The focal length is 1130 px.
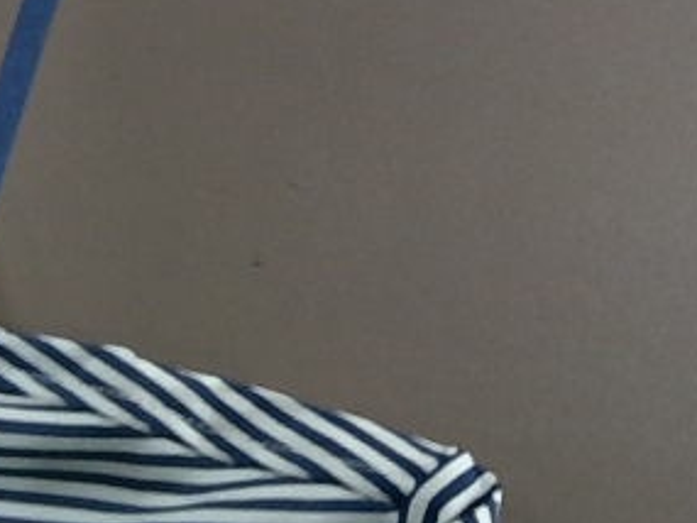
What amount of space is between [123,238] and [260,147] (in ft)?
0.130

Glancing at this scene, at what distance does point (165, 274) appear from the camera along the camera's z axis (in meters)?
0.268

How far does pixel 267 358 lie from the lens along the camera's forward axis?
0.843 ft

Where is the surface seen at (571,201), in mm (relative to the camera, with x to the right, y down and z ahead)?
(51, -14, 262)

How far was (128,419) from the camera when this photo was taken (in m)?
0.248

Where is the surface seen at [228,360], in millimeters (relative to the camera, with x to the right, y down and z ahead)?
(-27, 23, 258)

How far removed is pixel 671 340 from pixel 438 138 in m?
0.073

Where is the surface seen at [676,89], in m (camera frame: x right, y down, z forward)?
(0.078, -0.041, 0.270)

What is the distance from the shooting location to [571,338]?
0.249m

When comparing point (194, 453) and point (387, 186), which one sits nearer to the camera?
point (194, 453)

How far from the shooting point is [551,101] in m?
0.273

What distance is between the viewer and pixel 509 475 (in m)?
0.238

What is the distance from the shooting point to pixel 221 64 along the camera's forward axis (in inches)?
11.36

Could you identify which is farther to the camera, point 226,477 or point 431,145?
point 431,145

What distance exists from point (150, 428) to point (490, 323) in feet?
0.259

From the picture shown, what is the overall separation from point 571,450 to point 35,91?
0.530 ft

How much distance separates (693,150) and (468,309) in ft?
0.213

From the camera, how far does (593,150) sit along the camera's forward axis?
0.875ft

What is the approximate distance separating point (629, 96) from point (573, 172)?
24mm

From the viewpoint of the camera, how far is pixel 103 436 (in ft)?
0.815
